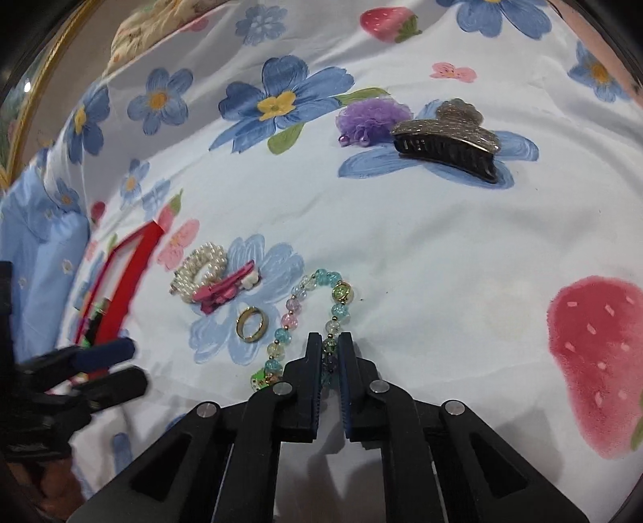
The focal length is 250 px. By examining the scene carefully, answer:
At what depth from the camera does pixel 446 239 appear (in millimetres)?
129

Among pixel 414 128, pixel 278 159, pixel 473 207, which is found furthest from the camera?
pixel 278 159

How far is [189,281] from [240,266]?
0.209ft

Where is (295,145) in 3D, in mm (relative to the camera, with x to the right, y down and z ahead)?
(-37, -156, 267)

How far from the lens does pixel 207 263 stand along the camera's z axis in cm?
20.8

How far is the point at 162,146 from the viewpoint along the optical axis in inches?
16.95

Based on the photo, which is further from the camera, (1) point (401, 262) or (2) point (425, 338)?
(1) point (401, 262)

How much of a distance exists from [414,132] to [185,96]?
0.51m

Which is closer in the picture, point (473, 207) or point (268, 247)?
point (473, 207)

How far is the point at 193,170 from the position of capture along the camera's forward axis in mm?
373

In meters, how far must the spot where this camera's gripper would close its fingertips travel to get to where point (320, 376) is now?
0.04

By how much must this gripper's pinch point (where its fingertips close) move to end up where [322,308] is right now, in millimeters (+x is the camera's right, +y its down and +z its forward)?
(-4, -18, 9)

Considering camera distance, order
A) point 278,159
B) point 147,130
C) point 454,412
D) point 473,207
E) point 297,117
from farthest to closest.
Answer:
point 147,130
point 297,117
point 278,159
point 473,207
point 454,412

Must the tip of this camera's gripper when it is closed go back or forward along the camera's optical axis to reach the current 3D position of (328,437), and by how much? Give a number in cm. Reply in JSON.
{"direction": "back", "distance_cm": 3.6}

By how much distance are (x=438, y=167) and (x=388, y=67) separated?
318 mm

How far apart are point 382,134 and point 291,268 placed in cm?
15.7

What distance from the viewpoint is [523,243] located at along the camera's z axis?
0.350 ft

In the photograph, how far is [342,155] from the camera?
0.722ft

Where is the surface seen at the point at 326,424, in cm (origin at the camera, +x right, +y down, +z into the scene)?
(0.0, 6.7, 9.8)

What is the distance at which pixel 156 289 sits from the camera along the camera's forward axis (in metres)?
0.24

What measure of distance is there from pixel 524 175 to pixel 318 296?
17.3 cm

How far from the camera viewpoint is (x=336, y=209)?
175 millimetres

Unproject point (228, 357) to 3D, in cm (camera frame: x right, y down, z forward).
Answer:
(-6.4, 5.3, 14.7)

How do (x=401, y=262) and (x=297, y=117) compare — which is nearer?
(x=401, y=262)

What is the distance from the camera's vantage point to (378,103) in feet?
0.67

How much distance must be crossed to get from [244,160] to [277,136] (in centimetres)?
5.6

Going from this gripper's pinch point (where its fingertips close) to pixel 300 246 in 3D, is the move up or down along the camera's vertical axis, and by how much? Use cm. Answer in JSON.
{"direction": "up", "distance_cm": 5.7}
